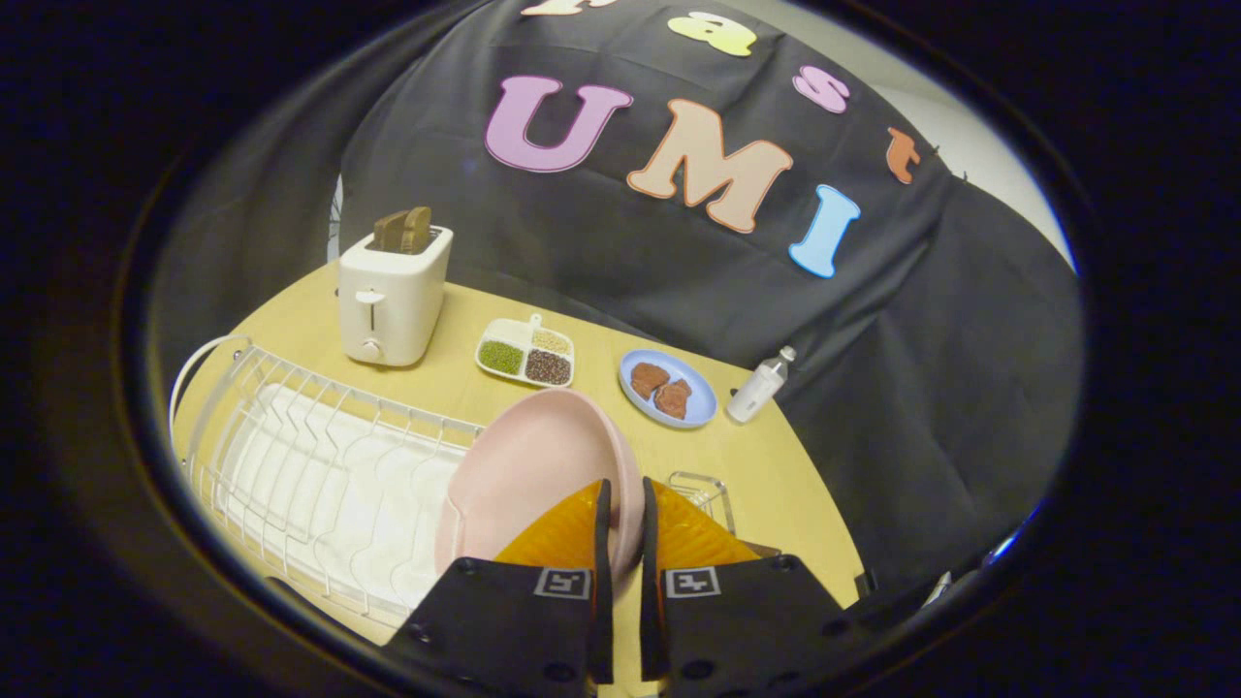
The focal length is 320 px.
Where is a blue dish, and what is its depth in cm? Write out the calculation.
Pixel: (700, 405)
Edge pixels: (619, 366), (715, 413)
Span in the image = √((715 - 619)² + (413 - 366)²) = 107 px
Actual span ≈ 19.9 cm
Distance = focal length × actual span / span in the image = 320 × 19.9 / 107 = 59.5 cm
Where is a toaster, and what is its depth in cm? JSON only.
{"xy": [390, 287], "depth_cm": 28.8}
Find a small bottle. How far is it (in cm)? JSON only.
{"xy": [769, 376], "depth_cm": 53.2}
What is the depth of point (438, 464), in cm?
28.2
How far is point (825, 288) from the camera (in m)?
0.76
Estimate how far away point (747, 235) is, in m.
0.69
